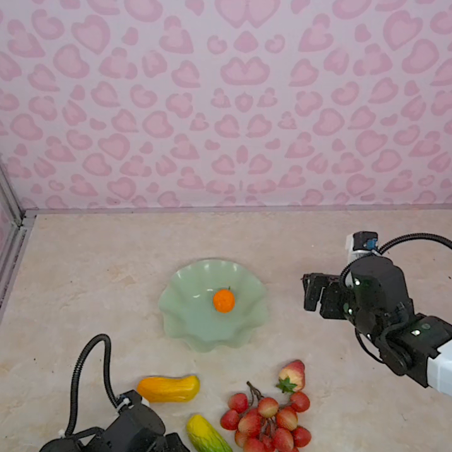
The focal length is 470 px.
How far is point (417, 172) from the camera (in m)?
1.191
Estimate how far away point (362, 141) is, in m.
1.117
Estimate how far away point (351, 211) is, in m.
1.247
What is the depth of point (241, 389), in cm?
92.7
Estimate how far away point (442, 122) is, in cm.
107.9
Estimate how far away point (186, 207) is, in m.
1.261
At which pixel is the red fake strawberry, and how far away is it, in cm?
(291, 375), 89.0 cm
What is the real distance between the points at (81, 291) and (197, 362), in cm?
32.3
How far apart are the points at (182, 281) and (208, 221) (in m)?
0.234
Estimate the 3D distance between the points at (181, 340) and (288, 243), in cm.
36.8
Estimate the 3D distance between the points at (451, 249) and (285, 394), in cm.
40.5
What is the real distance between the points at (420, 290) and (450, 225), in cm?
25.3
